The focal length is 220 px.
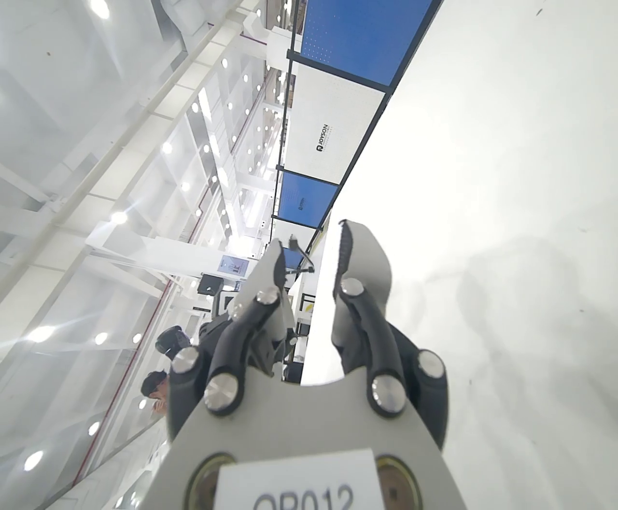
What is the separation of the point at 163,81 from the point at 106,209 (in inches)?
107.96

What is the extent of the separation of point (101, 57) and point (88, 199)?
2131 millimetres

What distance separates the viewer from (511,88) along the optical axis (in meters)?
0.15

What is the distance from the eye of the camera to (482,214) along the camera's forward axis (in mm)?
146

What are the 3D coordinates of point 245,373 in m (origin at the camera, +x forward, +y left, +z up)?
(0.064, 0.023, -0.040)

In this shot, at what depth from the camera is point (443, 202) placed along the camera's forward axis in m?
0.19

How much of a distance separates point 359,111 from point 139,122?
397.3 cm

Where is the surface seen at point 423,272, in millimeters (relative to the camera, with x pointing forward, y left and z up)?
(192, -90, -30)

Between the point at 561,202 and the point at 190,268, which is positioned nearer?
the point at 561,202

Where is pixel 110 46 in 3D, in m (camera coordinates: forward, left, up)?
(3.267, 3.266, 2.965)

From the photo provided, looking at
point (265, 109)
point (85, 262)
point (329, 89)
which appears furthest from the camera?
point (265, 109)

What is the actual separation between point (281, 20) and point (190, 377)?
7238 mm

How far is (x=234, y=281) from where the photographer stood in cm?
378.0

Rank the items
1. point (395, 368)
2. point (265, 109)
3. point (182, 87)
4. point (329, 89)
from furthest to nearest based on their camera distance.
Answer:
point (265, 109) > point (182, 87) > point (329, 89) > point (395, 368)

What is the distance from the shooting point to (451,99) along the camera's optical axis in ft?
0.70

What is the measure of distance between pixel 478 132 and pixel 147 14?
5.98 metres

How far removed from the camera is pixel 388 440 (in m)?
0.05

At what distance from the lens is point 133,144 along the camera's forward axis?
3626 mm

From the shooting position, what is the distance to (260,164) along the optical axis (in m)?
5.89

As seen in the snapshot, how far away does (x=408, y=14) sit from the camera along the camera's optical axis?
1.53 meters

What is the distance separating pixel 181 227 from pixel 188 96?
103.78 inches

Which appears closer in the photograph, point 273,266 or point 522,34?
point 273,266

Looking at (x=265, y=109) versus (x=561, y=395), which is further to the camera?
(x=265, y=109)
